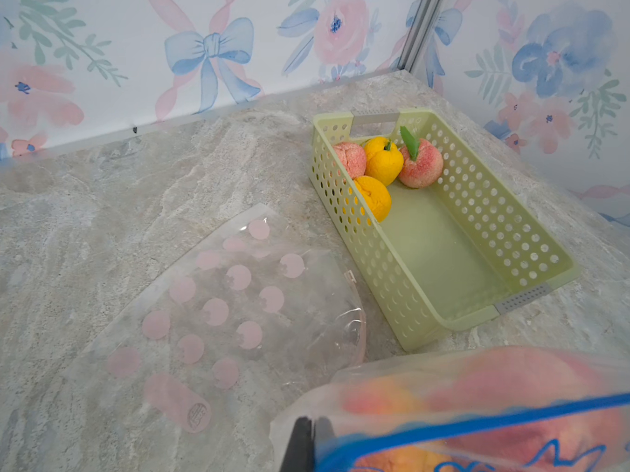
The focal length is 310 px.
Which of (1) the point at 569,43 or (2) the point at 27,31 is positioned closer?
(2) the point at 27,31

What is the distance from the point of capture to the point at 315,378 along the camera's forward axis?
0.296 m

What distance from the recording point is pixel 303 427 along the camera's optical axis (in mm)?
84

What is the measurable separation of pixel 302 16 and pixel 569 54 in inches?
18.72

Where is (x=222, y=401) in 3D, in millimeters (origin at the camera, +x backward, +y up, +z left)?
(-267, -136, 81)

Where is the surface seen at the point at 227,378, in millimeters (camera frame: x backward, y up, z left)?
(-279, -122, 80)

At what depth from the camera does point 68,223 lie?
1.107 ft

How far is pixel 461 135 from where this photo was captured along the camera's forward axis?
63.1cm

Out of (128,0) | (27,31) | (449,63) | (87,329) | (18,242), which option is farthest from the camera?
(449,63)

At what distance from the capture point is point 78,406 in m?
0.244

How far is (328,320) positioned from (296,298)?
0.134 feet

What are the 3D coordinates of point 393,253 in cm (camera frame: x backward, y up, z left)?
(-30.1, -1.7, -7.5)

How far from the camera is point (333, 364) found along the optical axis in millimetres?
307

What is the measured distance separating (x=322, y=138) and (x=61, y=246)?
11.93 inches

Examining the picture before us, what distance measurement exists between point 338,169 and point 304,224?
0.271 feet

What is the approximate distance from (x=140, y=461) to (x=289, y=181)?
0.333 m

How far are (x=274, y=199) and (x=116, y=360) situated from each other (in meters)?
0.245

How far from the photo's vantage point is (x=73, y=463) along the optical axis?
0.730 ft

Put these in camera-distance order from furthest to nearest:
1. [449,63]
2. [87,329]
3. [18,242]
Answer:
[449,63], [18,242], [87,329]

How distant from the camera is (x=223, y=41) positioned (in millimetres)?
483

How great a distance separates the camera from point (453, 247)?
0.441 metres

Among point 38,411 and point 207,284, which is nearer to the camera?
point 38,411
